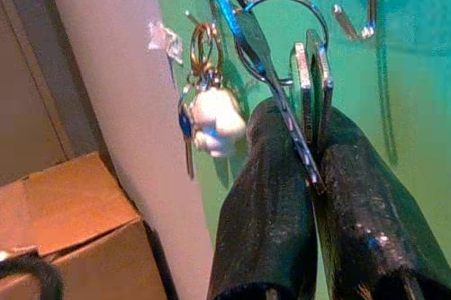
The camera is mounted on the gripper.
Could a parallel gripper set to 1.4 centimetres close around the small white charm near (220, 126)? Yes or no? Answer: no
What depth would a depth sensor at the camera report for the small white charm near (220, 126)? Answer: 19.6 centimetres
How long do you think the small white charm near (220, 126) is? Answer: 4.0 centimetres
